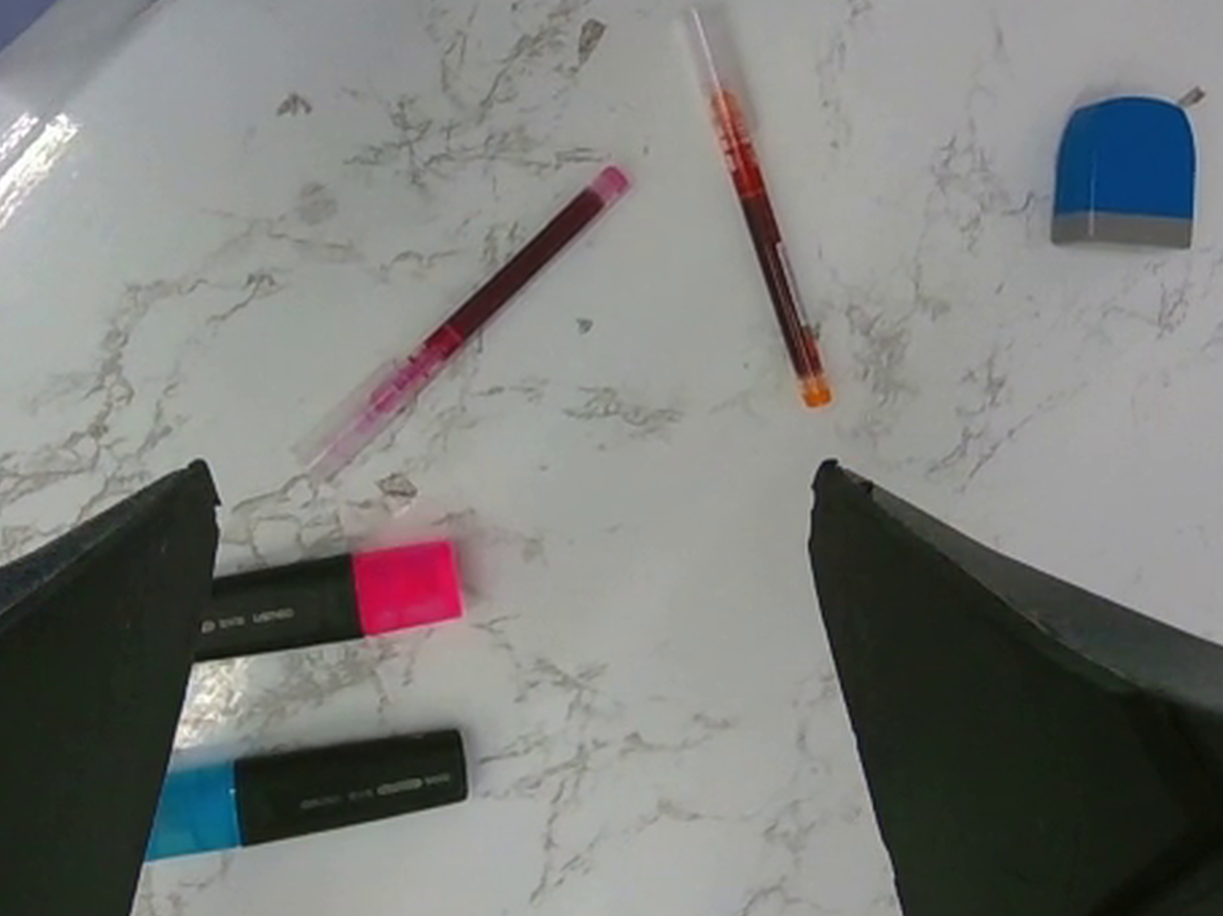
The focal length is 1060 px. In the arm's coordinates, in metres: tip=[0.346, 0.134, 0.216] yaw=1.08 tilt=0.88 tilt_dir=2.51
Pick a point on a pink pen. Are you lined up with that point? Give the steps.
Pink pen: at (386, 394)
Going straight down, the gripper lands at: (410, 415)
Error right in the image ≈ -0.008 m
Error up in the image ≈ 0.007 m
Image right, in the arm's axes = (cos(yaw), sin(yaw)) = (cos(1.08), sin(1.08)) = (0.471, 0.882)
Image up, in the arm's axes = (-sin(yaw), cos(yaw)) = (-0.882, 0.471)
Move = error right × image right + error up × image up = -0.008 × (0.471, 0.882) + 0.007 × (-0.882, 0.471) = (-0.010, -0.004) m
Target = tip + move = (0.346, 0.134) + (-0.010, -0.004) = (0.336, 0.130) m
Length of the move = √((-0.010)² + (-0.004)²) = 0.011 m
Lined up (within 0.02 m)? 0.011 < 0.02, so yes
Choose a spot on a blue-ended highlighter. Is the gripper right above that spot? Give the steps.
Blue-ended highlighter: at (268, 798)
Going straight down, the gripper lands at: (410, 415)
Error right in the image ≈ -0.046 m
Error up in the image ≈ -0.120 m
Image right, in the arm's axes = (cos(yaw), sin(yaw)) = (cos(1.08), sin(1.08)) = (0.471, 0.882)
Image up, in the arm's axes = (-sin(yaw), cos(yaw)) = (-0.882, 0.471)
Move = error right × image right + error up × image up = -0.046 × (0.471, 0.882) + (-0.120) × (-0.882, 0.471) = (0.084, -0.097) m
Target = tip + move = (0.346, 0.134) + (0.084, -0.097) = (0.430, 0.037) m
Length of the move = √(0.084² + (-0.097)²) = 0.128 m
Lined up (within 0.02 m)? 0.128 ≥ 0.02, so no
